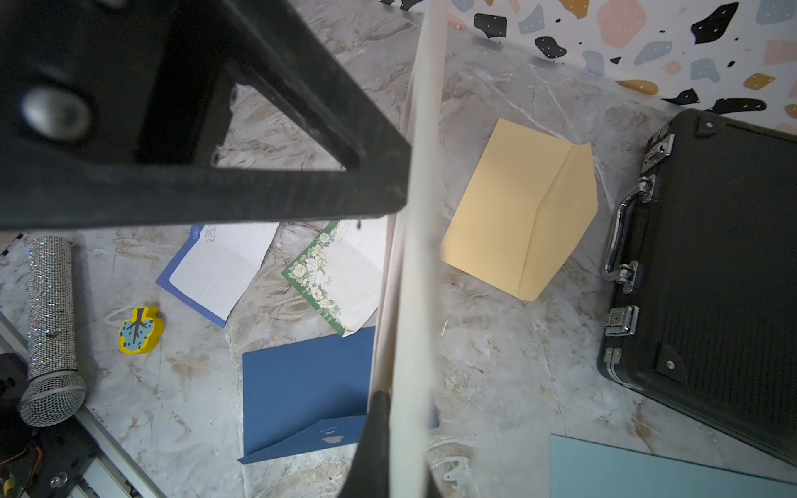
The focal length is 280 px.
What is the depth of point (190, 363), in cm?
35.1
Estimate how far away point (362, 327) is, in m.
0.342
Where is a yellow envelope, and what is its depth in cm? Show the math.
Pixel: (527, 210)
Endpoints: (492, 285), (559, 139)
Size in pixels = sqrt((559 - 492)^2 + (285 - 139)^2) = 161 px
True size ≈ 21.7 cm
Depth = focal length * true size / size in pixels = 280 * 21.7 / 161 = 37.7 cm
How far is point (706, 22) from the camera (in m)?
0.326
